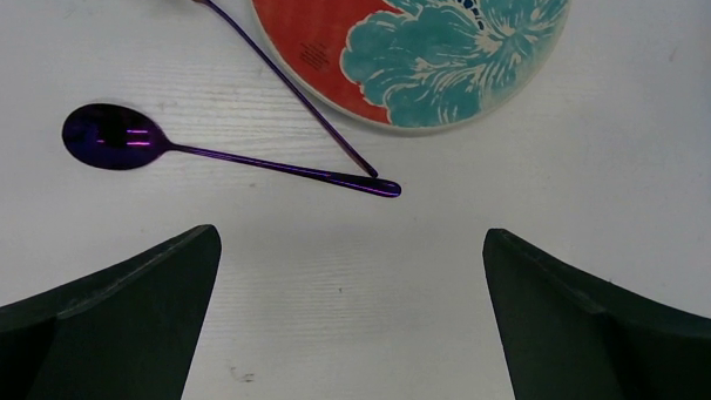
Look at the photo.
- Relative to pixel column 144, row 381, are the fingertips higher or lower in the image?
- Higher.
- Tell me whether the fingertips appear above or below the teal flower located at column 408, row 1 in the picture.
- Below.
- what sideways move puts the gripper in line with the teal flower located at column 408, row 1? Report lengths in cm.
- Right 3.1 cm.
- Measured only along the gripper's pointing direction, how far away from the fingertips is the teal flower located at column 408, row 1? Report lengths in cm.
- 20.2 cm.
